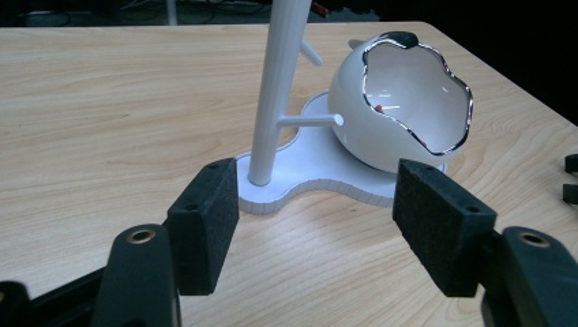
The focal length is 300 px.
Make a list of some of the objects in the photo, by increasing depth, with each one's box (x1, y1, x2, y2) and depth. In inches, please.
1. white cup: [329, 31, 473, 173], 12.7 in
2. white mug tree: [237, 0, 472, 214], 12.7 in

